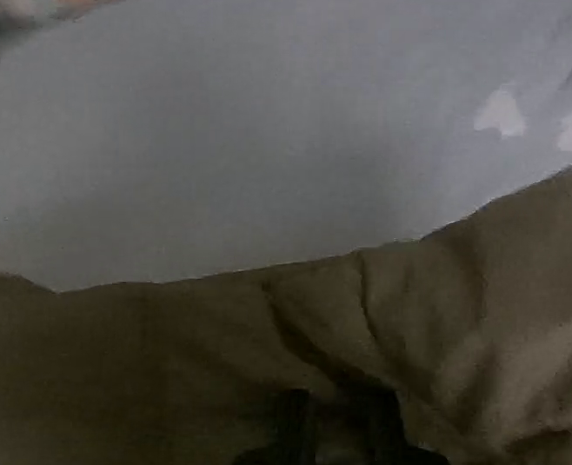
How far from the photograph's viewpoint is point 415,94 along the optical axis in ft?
0.936

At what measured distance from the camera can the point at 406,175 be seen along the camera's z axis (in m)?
0.260

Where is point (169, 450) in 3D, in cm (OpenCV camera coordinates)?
(-2.9, 5.3, 12.2)

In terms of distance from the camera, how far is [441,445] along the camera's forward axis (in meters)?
0.104

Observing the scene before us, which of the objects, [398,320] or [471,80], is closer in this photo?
[398,320]

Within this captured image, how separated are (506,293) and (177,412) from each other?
0.272ft

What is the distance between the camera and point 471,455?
4.01 inches

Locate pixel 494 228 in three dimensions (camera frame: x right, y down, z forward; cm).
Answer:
(4.8, -0.1, 11.7)

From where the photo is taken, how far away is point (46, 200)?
35.7cm

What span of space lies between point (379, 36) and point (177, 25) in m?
0.177

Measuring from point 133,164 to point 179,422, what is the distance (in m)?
0.244

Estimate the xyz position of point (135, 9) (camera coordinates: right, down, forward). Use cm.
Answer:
(-14.3, -20.8, 45.7)

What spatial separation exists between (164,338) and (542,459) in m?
0.097

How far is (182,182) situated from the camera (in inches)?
12.36

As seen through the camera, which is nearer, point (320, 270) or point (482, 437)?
point (482, 437)

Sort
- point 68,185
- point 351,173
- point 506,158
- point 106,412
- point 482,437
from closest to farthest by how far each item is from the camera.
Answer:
point 482,437, point 106,412, point 506,158, point 351,173, point 68,185

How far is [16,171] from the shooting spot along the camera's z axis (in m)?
0.391

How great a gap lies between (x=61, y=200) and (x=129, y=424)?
26.0 cm

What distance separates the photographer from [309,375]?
0.403 feet

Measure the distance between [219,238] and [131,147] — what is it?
114mm

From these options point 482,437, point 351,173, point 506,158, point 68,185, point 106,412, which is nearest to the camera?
point 482,437

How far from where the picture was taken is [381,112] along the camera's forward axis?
28.8cm

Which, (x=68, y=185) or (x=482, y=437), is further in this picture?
(x=68, y=185)
